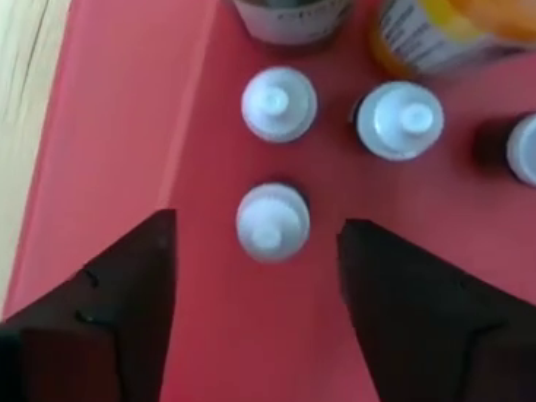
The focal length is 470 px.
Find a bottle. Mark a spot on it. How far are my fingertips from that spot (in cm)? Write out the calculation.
Where the fingertips would meet: pixel (264, 234), depth ≈ 11.0 cm
Bottle: pixel (272, 217), depth ≈ 10.3 cm
Ahead = object depth − fingertip depth = 10.3 − 11.0 = -0.7 cm
Right of the fingertips ≈ 0.1 cm
Down from the fingertips ≈ -0.5 cm
Total distance = √(ahead² + right² + down²) = √((-0.7)² + 0.1² + (-0.5)²) = 0.9 cm
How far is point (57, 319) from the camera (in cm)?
5.8
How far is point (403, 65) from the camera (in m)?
0.12
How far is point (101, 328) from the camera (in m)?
0.06
